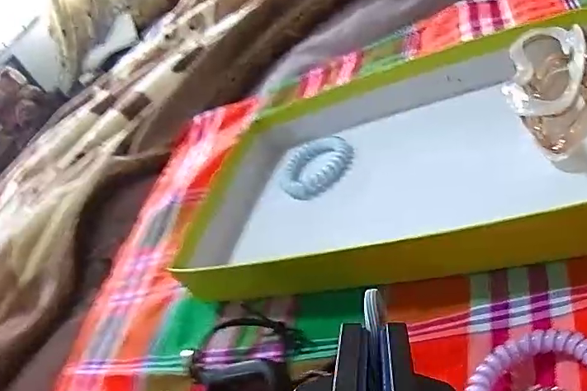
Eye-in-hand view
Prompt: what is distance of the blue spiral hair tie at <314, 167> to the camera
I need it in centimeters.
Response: 34.5

